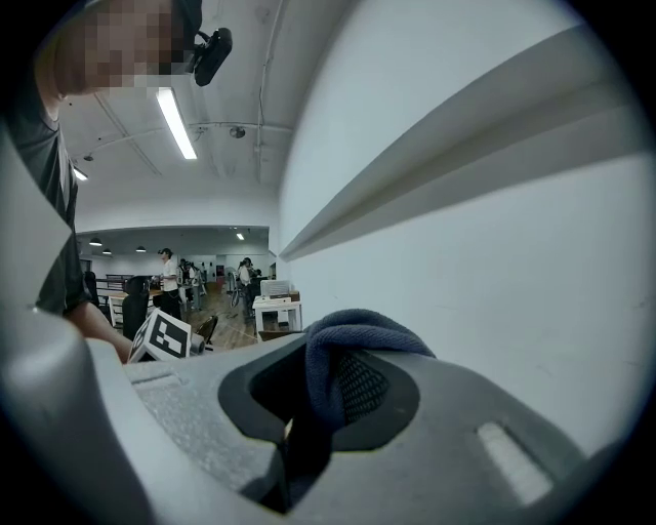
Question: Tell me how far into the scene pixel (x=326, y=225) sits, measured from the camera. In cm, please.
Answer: 108.1 centimeters or so.

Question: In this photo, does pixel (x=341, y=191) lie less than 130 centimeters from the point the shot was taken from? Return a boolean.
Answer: True

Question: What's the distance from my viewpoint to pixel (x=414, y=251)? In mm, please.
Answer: It's about 463 millimeters away.

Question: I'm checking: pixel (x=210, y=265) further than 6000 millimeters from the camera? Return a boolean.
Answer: False

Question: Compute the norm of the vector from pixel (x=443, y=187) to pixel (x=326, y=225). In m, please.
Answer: Approximately 0.801 meters.

